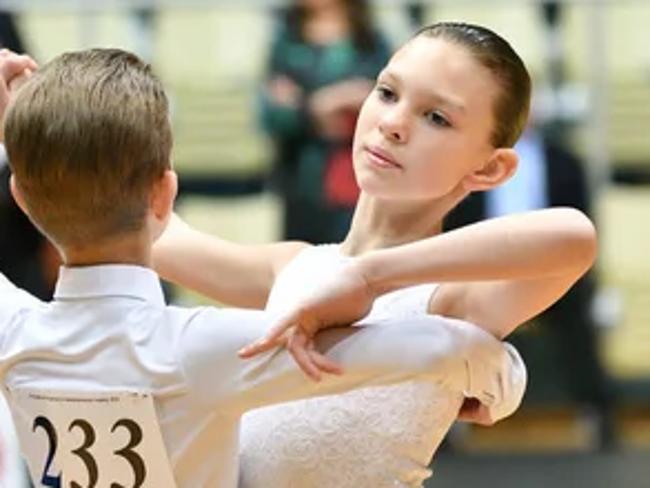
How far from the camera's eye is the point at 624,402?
1766cm

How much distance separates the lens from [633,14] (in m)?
18.8

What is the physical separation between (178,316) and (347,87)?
967 centimetres

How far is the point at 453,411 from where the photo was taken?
17.0 feet

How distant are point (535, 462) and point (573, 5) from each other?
3284 millimetres

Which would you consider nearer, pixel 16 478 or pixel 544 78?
pixel 16 478

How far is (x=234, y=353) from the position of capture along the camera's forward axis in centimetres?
459

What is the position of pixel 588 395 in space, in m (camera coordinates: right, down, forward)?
(1.02, 0.59, 16.48)

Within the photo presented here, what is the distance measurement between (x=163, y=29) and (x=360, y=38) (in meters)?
4.19

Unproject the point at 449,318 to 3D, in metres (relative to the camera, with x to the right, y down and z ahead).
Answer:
(0.14, 0.09, 4.97)

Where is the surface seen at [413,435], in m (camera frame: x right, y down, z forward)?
(0.11, 0.23, 5.11)

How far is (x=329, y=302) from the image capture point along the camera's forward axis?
4.62 metres

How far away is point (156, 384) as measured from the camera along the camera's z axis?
4621 mm

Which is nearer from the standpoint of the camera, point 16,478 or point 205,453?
point 205,453

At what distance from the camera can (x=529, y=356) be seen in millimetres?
17328

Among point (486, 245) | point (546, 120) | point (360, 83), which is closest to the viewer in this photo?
point (486, 245)

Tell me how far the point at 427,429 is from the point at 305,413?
152 millimetres

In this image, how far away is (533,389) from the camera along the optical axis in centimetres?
1748

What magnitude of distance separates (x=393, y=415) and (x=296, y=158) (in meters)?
10.0

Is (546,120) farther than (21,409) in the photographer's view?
Yes

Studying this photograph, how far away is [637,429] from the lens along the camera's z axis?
17644mm

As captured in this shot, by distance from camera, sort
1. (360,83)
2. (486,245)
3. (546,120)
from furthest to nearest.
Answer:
(546,120) → (360,83) → (486,245)

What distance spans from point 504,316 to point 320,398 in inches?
10.8
